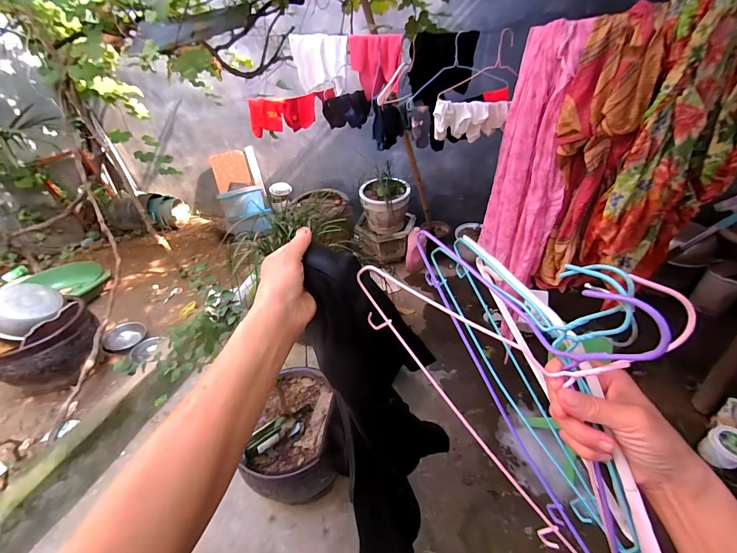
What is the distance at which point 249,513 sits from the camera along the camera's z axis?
4.178 ft

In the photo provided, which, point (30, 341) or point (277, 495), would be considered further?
point (30, 341)

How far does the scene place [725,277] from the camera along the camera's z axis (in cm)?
174.3

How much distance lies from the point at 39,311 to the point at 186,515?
2.011m

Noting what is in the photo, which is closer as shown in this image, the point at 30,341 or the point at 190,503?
the point at 190,503

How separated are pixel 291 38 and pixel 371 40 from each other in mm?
345

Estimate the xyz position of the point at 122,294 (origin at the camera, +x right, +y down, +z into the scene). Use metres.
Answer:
(-1.726, 0.124, 2.272)

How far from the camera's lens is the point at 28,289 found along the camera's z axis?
1568 millimetres

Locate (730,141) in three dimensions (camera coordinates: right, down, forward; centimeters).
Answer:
(88.4, -33.1, 79.2)

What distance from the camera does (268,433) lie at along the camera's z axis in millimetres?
1169

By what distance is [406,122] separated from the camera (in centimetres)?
115.0

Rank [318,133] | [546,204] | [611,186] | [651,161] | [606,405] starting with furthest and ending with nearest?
[318,133] > [546,204] > [611,186] > [651,161] > [606,405]

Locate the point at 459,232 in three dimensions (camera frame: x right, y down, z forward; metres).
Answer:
(0.694, -0.335, 2.461)

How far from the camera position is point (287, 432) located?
3.906 ft

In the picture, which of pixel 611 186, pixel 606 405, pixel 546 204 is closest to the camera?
pixel 606 405

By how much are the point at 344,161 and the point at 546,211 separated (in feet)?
5.732

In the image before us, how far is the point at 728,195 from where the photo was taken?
5.843 feet

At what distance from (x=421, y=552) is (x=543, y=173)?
4.478ft

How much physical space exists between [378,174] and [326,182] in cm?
58.2

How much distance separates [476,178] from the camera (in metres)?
2.324

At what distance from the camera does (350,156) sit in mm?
2483

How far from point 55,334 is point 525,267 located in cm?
216.1

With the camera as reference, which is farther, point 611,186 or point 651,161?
point 611,186
